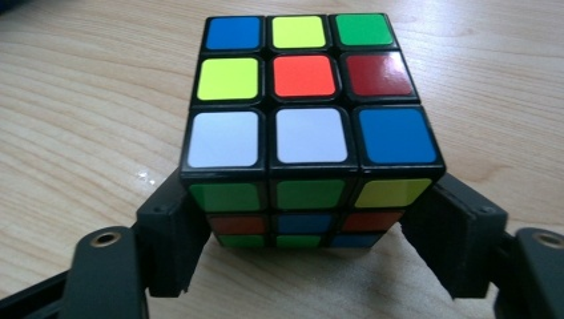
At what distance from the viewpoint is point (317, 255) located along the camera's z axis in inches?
4.16

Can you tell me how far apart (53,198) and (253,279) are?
0.09m

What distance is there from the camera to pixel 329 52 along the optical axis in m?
0.07

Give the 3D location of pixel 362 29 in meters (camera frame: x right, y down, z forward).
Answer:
(0.021, -0.033, 0.074)

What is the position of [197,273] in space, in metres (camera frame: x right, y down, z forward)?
(-0.030, 0.040, 0.102)

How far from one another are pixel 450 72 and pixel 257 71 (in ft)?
0.44

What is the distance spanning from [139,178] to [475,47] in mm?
193

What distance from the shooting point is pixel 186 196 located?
6.8cm

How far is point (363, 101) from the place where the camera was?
62mm

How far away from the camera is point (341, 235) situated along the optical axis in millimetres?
84

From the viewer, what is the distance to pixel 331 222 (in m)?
0.07

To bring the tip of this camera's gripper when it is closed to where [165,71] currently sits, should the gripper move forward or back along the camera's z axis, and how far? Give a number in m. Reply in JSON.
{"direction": "forward", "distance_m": 0.045}

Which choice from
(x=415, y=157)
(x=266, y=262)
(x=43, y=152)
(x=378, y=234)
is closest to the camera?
(x=415, y=157)

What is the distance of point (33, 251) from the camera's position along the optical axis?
107 mm

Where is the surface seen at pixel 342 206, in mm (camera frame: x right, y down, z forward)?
(14, 11, 66)

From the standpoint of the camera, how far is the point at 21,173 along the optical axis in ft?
0.41

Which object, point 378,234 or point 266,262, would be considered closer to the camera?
point 378,234

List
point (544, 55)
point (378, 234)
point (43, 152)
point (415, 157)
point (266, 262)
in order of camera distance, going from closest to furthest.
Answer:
point (415, 157), point (378, 234), point (266, 262), point (43, 152), point (544, 55)

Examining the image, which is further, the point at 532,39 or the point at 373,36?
the point at 532,39

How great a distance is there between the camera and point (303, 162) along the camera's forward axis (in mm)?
54

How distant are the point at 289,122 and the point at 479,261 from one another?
51 millimetres

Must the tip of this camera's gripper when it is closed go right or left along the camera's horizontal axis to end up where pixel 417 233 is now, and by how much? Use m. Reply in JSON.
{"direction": "right", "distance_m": 0.030}

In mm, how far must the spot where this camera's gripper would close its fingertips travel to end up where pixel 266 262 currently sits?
35

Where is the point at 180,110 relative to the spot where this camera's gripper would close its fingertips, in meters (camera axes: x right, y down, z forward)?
(-0.058, -0.030, 0.030)

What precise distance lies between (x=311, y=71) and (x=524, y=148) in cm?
12.2

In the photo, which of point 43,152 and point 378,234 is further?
point 43,152

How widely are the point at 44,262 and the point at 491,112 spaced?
0.20 metres
